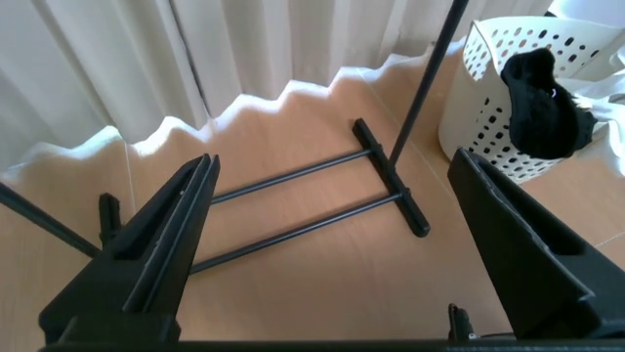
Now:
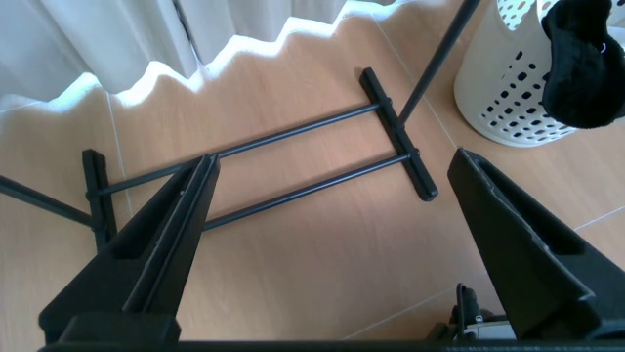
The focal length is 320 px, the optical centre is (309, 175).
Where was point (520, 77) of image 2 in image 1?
[490, 120]
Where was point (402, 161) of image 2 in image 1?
[395, 200]
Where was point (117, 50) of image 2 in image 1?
[139, 106]
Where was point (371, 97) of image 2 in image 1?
[363, 144]
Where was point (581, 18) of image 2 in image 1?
[532, 70]
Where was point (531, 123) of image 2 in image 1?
[509, 161]
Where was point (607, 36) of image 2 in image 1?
[555, 83]
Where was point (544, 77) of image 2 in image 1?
[510, 119]
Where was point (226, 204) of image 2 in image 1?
[230, 242]
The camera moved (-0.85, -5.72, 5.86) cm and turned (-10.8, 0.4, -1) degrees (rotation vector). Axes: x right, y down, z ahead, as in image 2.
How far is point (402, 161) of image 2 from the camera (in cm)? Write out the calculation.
In image 1: (395, 200)
Lens distortion: small
Without the rotation = (395, 200) rotated by (10.8, -0.4, 1) degrees = (393, 141)
Parallax in y = 141 − 161 = -20 px
Pixels from centre = 141 − 175 = -34 px
Depth = (focal length × move down − pixels from centre × move ahead) ÷ parallax = (320 × (-5.72) − (-34) × 5.86) ÷ (-20) = (-1830.4 − (-199.24)) ÷ (-20) = -1631.16 ÷ (-20) = 81.6 cm
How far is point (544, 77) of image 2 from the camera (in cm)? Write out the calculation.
In image 1: (510, 119)
Lens distortion: small
Without the rotation = (510, 119) rotated by (10.8, -0.4, 1) degrees = (519, 58)
Parallax in x = 519 − 544 = -25 px
Pixels from centre = 519 − 309 = 210 px
Depth = (focal length × move right − pixels from centre × move ahead) ÷ parallax = (320 × (-0.85) − 210 × 5.86) ÷ (-25) = (-272 − 1230.6) ÷ (-25) = -1502.6 ÷ (-25) = 60.1 cm
